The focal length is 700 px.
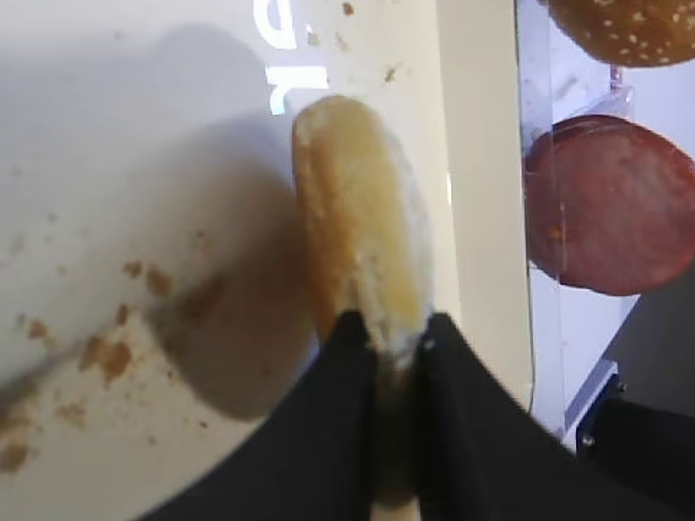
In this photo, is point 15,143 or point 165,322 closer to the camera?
point 15,143

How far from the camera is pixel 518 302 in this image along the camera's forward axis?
0.253 m

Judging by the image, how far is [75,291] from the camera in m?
0.135

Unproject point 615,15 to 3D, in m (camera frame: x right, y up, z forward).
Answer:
(0.087, 0.079, 0.218)

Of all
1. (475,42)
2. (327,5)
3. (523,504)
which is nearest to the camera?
(523,504)

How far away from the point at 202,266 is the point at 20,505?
0.055 m

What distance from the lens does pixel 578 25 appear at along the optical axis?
0.231m

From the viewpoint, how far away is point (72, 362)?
0.450 ft

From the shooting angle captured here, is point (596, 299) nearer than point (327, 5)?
No

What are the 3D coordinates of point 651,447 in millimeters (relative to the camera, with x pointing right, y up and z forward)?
(200, -122, 465)

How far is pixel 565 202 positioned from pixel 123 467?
6.81 inches

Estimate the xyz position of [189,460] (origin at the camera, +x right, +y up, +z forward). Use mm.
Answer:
(-35, -44, 164)

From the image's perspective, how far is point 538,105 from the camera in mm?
233

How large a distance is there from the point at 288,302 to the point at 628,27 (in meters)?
0.141

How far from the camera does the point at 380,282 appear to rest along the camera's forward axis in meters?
0.106

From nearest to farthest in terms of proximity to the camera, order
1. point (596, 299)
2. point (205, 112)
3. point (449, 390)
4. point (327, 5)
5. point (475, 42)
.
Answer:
1. point (449, 390)
2. point (205, 112)
3. point (327, 5)
4. point (475, 42)
5. point (596, 299)

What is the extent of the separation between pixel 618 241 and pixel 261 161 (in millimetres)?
141

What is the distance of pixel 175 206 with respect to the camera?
15.0 centimetres

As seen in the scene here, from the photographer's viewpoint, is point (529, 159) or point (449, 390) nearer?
point (449, 390)

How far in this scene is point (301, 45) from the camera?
17.3 centimetres

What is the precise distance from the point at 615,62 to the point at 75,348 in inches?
7.59

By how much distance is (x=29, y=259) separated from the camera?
0.127m

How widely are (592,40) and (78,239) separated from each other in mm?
180
